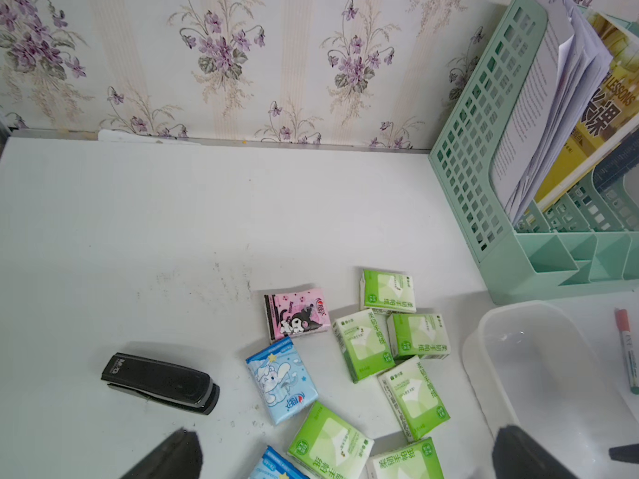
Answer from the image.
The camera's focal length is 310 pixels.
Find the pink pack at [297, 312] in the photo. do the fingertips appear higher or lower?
In the photo, the fingertips appear lower than the pink pack at [297, 312].

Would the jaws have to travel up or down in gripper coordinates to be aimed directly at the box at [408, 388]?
In the end effector's frame, the vertical direction toward the box at [408, 388] is down.

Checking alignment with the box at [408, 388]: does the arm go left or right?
Right.

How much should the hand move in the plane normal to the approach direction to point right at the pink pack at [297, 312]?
It's 6.3 centimeters to the left and 13.1 centimeters down.

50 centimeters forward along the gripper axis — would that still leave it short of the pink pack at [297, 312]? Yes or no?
no

